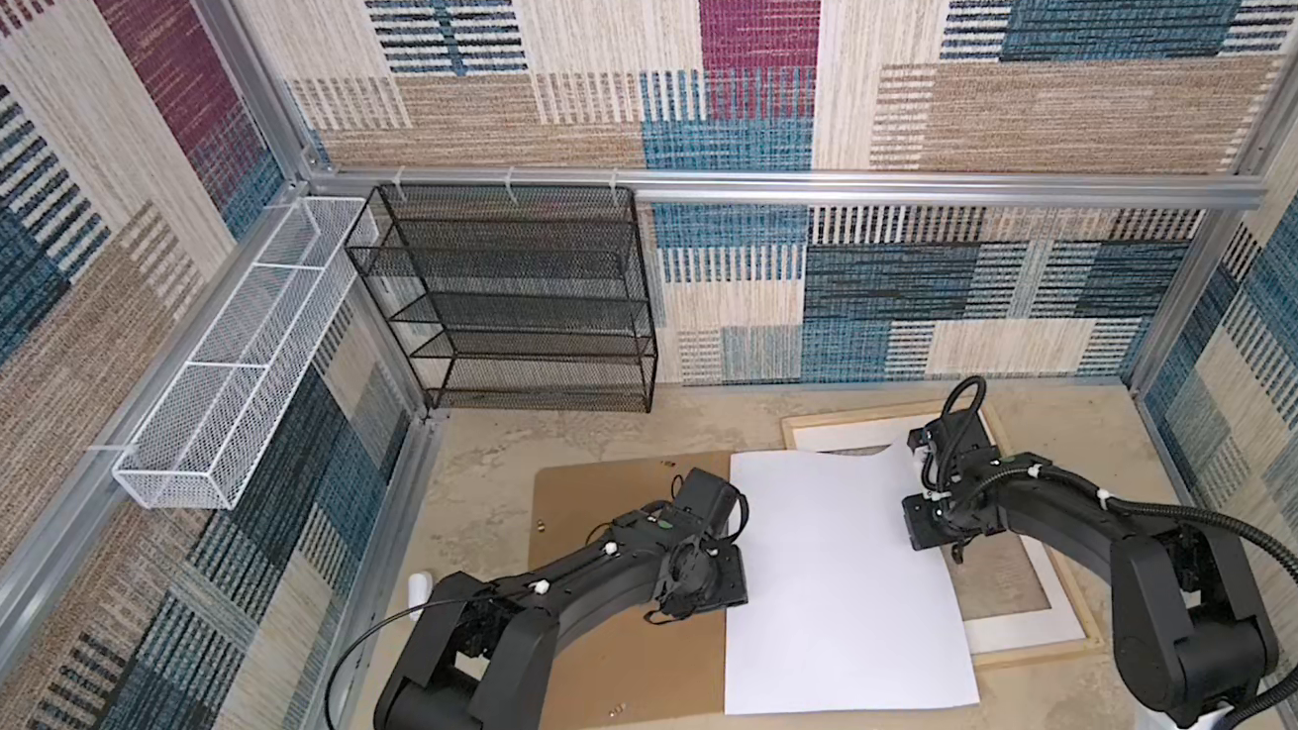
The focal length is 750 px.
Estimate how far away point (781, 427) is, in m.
1.167
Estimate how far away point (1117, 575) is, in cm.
55.8
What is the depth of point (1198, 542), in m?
0.575
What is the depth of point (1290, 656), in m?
0.943
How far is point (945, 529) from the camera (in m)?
0.895
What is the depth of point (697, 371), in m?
1.251
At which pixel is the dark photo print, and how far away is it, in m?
(841, 614), 0.957 m
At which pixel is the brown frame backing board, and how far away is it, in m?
(578, 494), 1.131 m
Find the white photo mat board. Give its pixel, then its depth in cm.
(990, 634), 97.1 cm
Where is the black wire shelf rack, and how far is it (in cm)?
(502, 296), 112.6 cm
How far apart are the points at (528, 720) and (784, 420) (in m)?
0.733
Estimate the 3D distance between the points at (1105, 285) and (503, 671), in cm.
103.5
